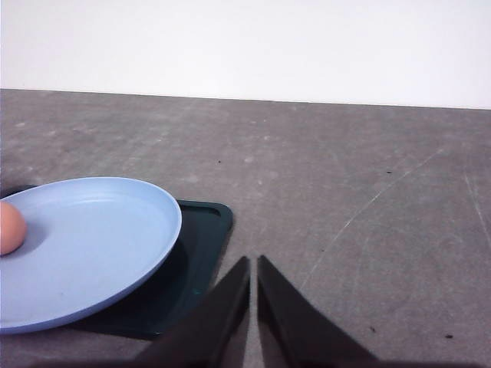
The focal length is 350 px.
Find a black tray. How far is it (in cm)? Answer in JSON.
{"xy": [176, 287], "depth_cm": 27.6}
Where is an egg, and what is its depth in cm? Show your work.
Position in the image: (12, 222)
Endpoints: (13, 206), (13, 250)
Apparent size = 250 − 206 = 44 px
Physical size ≈ 3.8 cm
Distance = focal length × physical size / apparent size = 350 × 3.8 / 44 = 30.2 cm
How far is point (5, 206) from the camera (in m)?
0.300
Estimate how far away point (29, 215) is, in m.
0.342
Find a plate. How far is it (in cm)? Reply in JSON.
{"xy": [103, 233], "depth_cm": 32.7}
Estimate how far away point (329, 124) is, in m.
0.596
